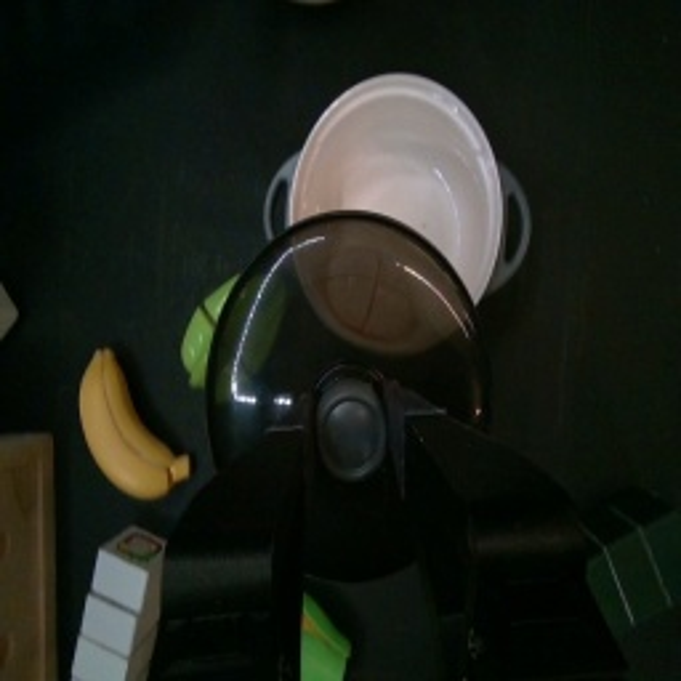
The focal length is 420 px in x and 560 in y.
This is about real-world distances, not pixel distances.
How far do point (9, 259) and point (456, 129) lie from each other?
0.352 meters

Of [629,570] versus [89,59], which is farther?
[89,59]

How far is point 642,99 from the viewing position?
27.7 cm

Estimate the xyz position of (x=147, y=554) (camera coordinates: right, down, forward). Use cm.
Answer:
(-13.3, 10.9, 28.4)

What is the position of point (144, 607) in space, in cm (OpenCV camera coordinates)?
(-12.7, 12.8, 26.6)

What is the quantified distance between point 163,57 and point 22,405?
23.7 centimetres

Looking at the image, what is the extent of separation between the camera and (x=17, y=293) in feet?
1.097

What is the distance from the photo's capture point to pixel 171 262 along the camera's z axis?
318 mm

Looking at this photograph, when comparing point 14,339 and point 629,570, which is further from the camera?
point 14,339

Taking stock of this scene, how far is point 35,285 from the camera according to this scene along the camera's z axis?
33.2 centimetres

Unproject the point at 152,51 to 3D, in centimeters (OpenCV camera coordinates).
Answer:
(-14.6, -17.0, 32.0)

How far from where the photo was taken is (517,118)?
0.286 metres

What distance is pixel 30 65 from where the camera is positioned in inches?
13.11

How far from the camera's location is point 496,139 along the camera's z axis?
11.34 inches

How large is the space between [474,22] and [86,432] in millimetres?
353

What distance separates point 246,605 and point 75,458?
32.5 centimetres

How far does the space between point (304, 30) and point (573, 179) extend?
8.14 inches

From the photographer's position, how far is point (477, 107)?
0.951ft

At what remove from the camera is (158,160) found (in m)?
0.319

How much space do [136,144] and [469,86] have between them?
0.251 meters

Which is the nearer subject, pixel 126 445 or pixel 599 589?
pixel 599 589
